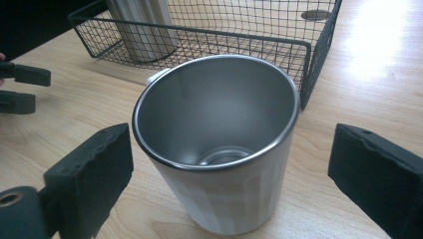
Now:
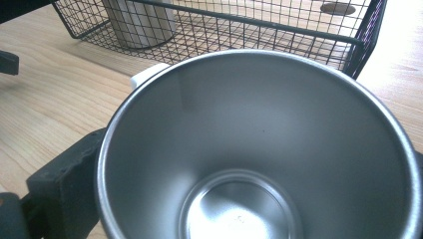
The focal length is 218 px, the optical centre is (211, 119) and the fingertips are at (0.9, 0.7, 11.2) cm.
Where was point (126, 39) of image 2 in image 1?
[136, 55]
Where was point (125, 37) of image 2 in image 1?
[136, 53]
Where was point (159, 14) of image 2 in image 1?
[162, 33]
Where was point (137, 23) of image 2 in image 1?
[145, 41]
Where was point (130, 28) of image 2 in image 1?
[139, 45]
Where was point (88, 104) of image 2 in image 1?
[109, 108]
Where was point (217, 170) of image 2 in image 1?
[212, 148]
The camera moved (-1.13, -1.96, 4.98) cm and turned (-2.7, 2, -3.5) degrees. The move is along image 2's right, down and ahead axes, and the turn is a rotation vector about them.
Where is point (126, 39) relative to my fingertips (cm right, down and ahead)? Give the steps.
Match in image 1: (136, 55)
Lens distortion: small
Without the rotation = (136, 55) rotated by (2.7, -2, 3.5) degrees = (131, 38)
Disparity in x = 131 - 126 = 5 px, too small to triangulate
Depth: about 29.4 cm
Right of the camera: about -11.6 cm
Down from the camera: about -10.9 cm
From the fingertips = (right, down, depth) - fingertips = (-11.6, -10.9, 29.4) - (0.9, 0.7, 11.2) = (-12.5, -11.6, 18.2) cm
Between the fingers? no
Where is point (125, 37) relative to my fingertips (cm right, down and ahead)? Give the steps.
Match in image 1: (136, 53)
Lens distortion: small
Without the rotation = (136, 53) rotated by (2.7, -2, 3.5) degrees = (131, 36)
Disparity in x = 131 - 125 = 6 px, too small to triangulate
Depth: about 29.1 cm
Right of the camera: about -11.6 cm
Down from the camera: about -11.1 cm
From the fingertips = (right, down, depth) - fingertips = (-11.6, -11.1, 29.1) - (0.9, 0.7, 11.2) = (-12.5, -11.8, 17.9) cm
Between the fingers? no
